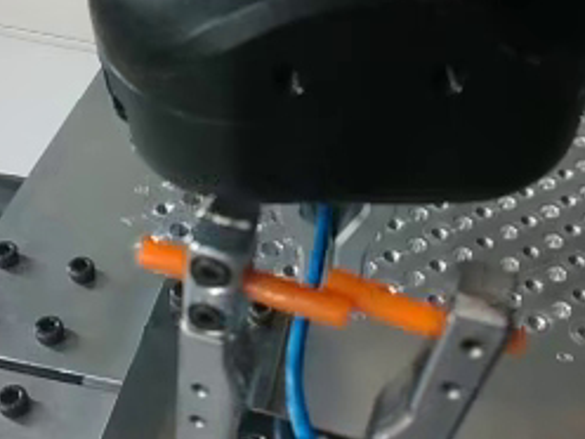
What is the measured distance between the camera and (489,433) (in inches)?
9.97

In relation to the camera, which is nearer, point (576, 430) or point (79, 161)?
point (576, 430)

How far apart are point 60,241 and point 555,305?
0.678 feet

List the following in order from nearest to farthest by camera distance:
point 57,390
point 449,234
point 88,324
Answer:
point 57,390
point 88,324
point 449,234

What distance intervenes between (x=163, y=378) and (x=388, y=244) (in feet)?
0.39

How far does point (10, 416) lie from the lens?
9.27 inches

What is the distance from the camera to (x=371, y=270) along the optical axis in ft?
1.00

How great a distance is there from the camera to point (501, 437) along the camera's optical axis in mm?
253

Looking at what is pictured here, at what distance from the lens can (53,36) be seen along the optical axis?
1.55 metres

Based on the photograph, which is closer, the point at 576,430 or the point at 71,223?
the point at 576,430

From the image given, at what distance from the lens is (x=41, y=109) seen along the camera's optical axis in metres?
1.42

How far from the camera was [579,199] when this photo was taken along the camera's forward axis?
35.0 centimetres

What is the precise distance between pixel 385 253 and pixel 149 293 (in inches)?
4.05

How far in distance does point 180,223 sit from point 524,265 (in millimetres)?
150

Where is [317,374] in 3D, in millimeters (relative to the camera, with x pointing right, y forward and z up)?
(9, 262, -57)

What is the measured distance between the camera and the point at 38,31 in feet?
5.07

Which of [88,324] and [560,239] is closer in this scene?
[88,324]

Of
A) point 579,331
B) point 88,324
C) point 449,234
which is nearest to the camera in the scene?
point 88,324

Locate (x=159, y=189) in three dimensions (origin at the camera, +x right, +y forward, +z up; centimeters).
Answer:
(-6.0, 32.0, 1.3)

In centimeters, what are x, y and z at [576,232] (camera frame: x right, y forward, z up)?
(13.1, 33.5, -0.6)

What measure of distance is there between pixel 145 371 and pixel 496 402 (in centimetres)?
12.8

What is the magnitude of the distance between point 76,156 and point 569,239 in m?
0.23

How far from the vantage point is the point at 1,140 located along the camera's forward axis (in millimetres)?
1338
